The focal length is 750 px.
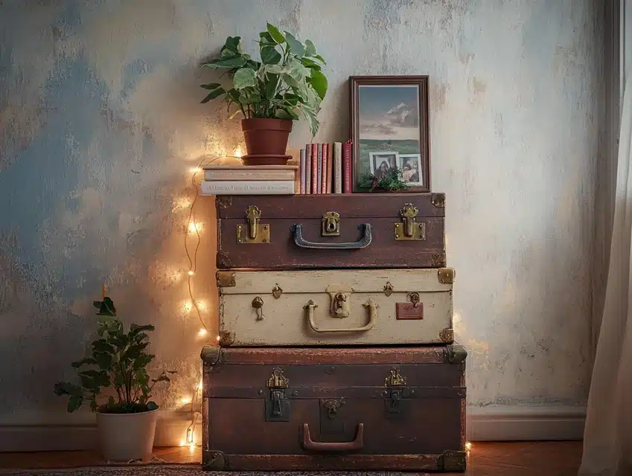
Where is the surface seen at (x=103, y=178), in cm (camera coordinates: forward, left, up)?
(310, 88, 24)

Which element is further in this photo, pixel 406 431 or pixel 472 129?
pixel 472 129

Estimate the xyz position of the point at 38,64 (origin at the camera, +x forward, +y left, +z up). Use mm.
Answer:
(3092, 1145, 717)

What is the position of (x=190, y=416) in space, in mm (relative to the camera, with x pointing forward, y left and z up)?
(3109, 522, -739)

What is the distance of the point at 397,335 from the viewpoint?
2.72 metres

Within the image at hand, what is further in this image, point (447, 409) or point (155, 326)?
point (155, 326)

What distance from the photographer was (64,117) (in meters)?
3.10

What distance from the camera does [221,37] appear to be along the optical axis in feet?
10.2

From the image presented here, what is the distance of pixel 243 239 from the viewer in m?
2.74

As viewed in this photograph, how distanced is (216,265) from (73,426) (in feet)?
2.94

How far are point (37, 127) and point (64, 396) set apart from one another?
1.12 m

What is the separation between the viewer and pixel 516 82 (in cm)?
313

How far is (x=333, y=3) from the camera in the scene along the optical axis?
311 cm

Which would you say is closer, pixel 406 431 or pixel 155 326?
pixel 406 431

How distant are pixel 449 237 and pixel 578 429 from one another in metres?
0.96

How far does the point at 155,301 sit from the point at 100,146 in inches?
26.8

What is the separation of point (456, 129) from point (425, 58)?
0.32m

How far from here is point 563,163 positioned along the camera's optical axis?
314 cm

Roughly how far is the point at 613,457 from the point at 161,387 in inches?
69.1

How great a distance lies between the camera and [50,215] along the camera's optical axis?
310cm

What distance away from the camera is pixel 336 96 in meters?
3.10
